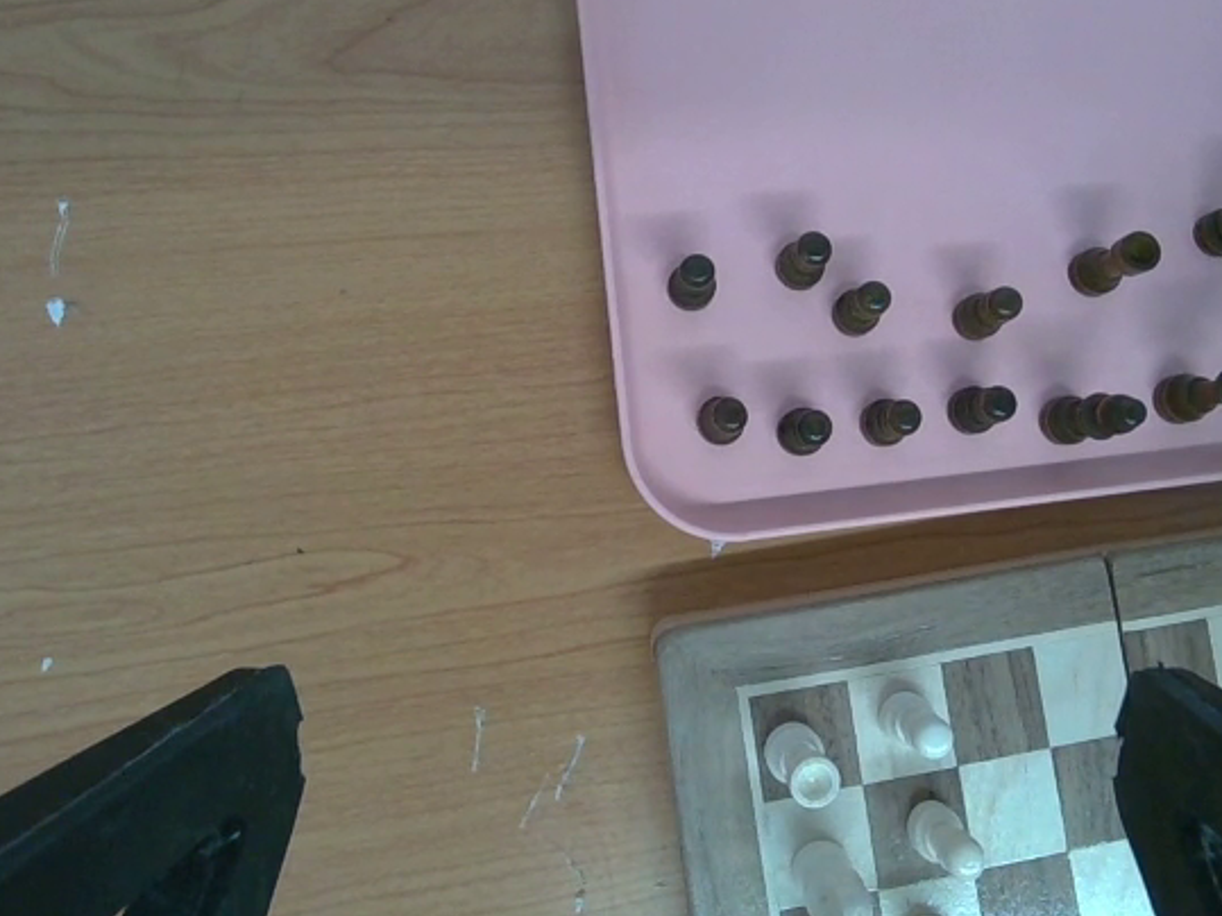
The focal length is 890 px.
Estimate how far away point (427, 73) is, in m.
0.292
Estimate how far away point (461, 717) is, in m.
0.271
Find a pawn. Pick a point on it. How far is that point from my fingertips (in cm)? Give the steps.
Where the fingertips would meet: at (710, 723), depth ≈ 9.5 cm
Pawn: at (1098, 268), depth ≈ 29.6 cm
Ahead = object depth − fingertip depth = 29.6 − 9.5 = 20.1 cm
Right of the fingertips ≈ 13.2 cm
Down from the fingertips ≈ -8.0 cm
Total distance = √(ahead² + right² + down²) = √(20.1² + 13.2² + (-8.0)²) = 25.3 cm
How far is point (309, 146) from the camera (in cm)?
28.5
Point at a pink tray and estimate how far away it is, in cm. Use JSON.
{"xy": [980, 75], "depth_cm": 31.3}
